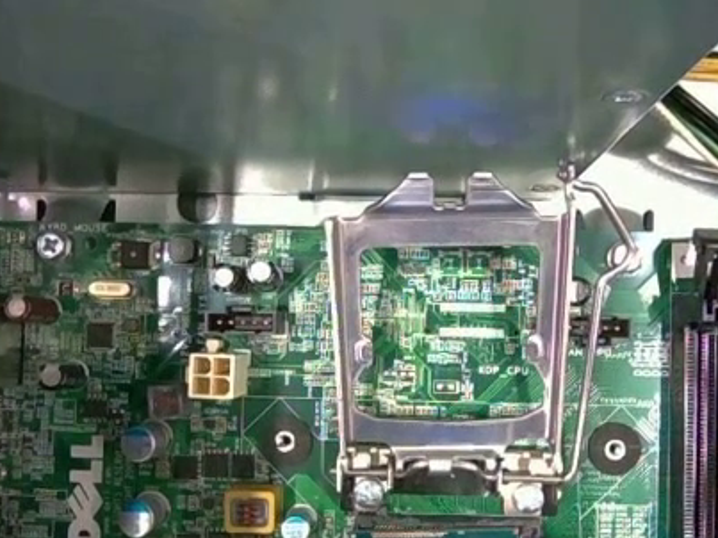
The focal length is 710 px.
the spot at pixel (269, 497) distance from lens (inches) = 6.0
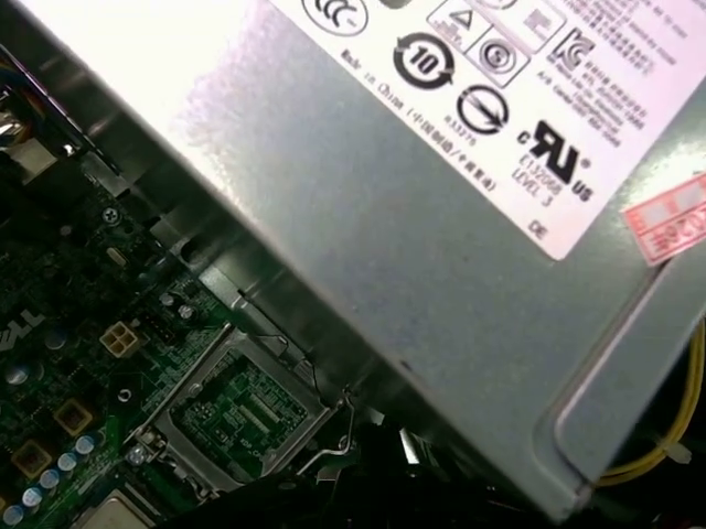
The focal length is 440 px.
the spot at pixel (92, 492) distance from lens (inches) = 6.1
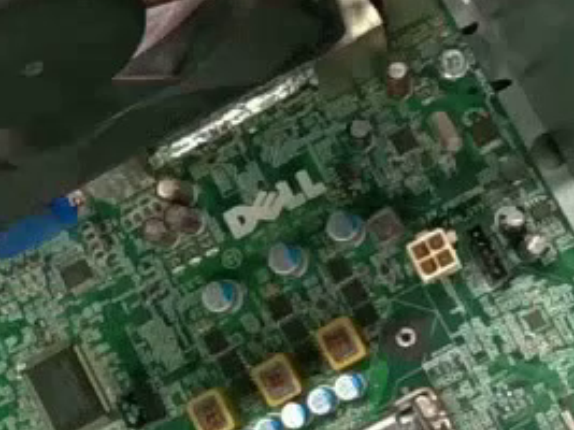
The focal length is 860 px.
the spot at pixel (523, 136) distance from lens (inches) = 8.4
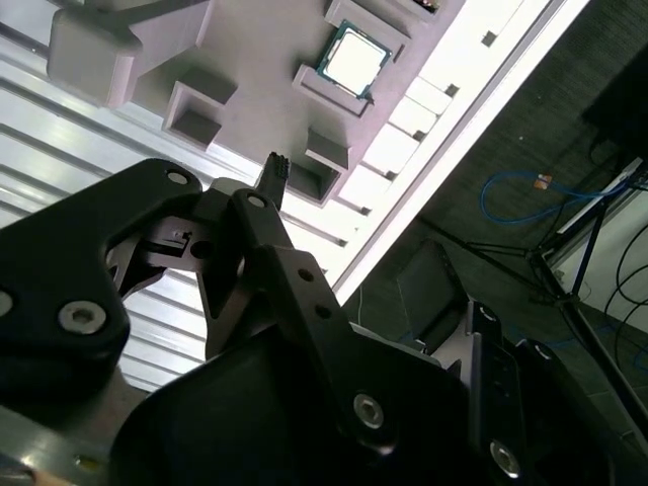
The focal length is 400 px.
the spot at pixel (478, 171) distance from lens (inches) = 49.6
